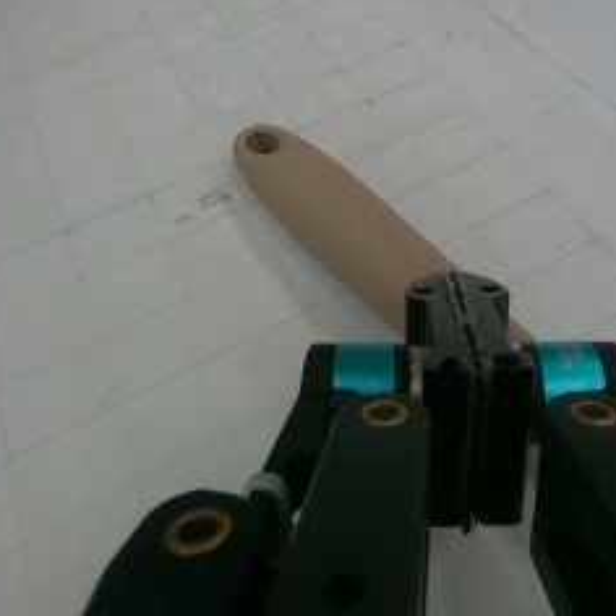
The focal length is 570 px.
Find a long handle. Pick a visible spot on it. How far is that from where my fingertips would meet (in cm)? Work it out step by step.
Where the fingertips would meet: pixel (438, 335), depth ≈ 11.2 cm
Long handle: pixel (338, 217), depth ≈ 12.7 cm
Forward = object depth − fingertip depth = 12.7 − 11.2 = 1.5 cm
Right of the fingertips ≈ -2.1 cm
Down from the fingertips ≈ -2.5 cm
Total distance = √(forward² + right² + down²) = √(1.5² + (-2.1)² + (-2.5)²) = 3.6 cm
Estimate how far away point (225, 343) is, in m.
0.129
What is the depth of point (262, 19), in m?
0.197
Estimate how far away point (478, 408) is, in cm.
7.5
